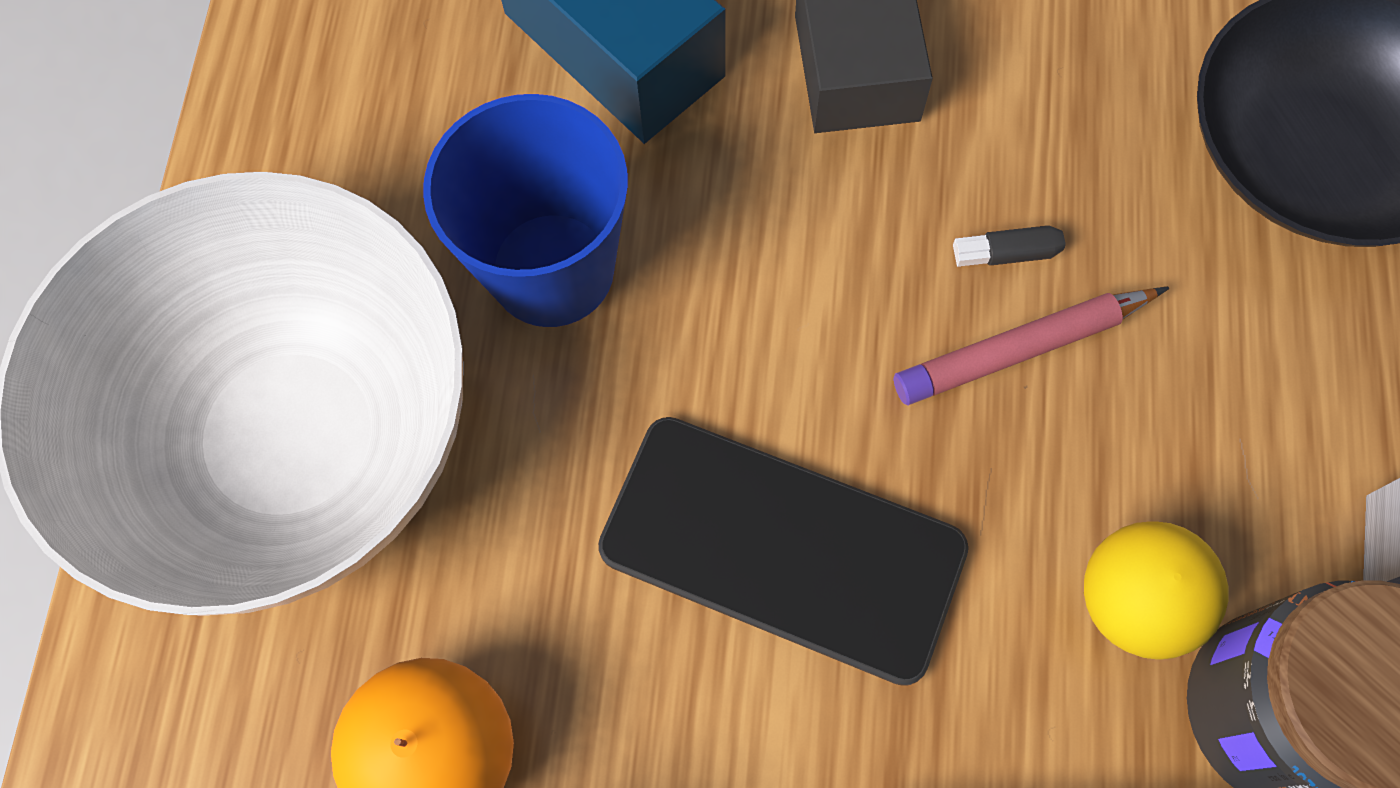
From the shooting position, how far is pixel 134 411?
1.890 feet

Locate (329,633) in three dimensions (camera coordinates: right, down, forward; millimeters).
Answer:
(-163, 105, 561)

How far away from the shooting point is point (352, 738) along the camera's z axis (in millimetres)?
487

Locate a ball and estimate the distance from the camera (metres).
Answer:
(1156,590), 0.505 metres

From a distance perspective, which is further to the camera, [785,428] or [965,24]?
[965,24]

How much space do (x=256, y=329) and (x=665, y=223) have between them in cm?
20.0

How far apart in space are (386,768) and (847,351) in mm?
274

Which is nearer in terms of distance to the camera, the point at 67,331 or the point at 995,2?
the point at 67,331

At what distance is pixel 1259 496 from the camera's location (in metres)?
0.573

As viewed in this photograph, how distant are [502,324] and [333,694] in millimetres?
183

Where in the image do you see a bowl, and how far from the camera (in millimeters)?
(230,395), 593 millimeters

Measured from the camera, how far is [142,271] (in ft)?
1.862

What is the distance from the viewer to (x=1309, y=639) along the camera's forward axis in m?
0.458

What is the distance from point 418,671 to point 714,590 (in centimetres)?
13.1

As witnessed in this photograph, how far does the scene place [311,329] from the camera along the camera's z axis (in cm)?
59.9

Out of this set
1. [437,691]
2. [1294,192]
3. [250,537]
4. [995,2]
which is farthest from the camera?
[995,2]

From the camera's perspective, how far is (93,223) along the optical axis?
141.1 centimetres

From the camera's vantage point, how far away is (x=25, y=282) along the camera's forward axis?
1389 millimetres

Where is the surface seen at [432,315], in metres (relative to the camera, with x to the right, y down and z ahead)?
(-0.117, -0.034, 0.560)
